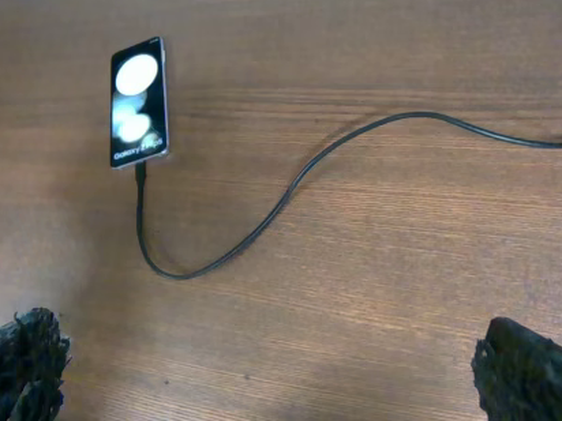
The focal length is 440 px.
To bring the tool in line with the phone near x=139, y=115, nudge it left.
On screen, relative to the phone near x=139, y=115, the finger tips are lower.
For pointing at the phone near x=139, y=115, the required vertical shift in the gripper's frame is down.
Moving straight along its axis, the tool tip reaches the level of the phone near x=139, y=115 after 15.9 in.
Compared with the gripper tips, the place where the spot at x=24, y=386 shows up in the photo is lower.
